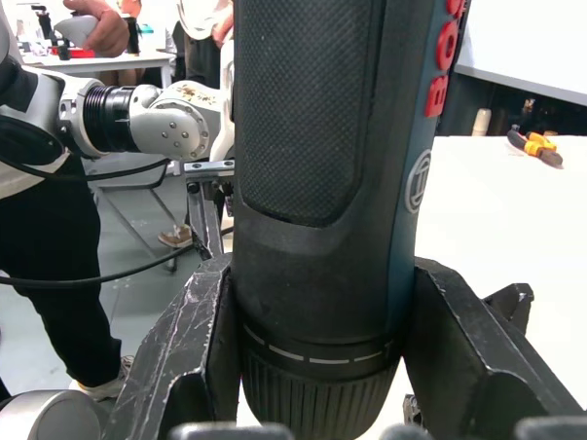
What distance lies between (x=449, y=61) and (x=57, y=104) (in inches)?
12.43

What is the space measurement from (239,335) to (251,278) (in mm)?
16

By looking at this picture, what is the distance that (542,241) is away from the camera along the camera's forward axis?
394 mm

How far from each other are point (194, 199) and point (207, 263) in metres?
0.145

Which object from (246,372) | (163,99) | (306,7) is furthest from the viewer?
(163,99)

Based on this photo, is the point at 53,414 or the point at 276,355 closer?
the point at 276,355

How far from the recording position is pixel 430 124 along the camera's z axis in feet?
0.212

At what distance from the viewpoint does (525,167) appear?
590mm

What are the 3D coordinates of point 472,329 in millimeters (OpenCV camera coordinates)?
(30, 18, 62)

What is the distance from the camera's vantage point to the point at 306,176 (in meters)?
0.062

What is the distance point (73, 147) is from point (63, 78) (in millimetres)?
54

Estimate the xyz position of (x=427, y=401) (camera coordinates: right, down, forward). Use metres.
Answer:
(0.026, 0.036, 0.074)

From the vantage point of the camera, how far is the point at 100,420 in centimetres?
33.1

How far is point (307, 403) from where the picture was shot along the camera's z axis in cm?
7.7

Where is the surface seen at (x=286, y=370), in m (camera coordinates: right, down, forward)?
(-0.001, 0.030, 0.074)

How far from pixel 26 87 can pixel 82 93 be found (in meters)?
0.038

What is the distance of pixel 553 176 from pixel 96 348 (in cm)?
98.8

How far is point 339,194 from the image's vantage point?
62 mm

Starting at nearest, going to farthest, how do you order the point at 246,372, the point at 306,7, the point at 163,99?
the point at 306,7 → the point at 246,372 → the point at 163,99

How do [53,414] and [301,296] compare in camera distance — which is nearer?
[301,296]

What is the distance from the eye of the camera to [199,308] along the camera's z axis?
0.222ft

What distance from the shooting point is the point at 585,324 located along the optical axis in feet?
0.939

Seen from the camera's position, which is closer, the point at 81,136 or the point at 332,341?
the point at 332,341
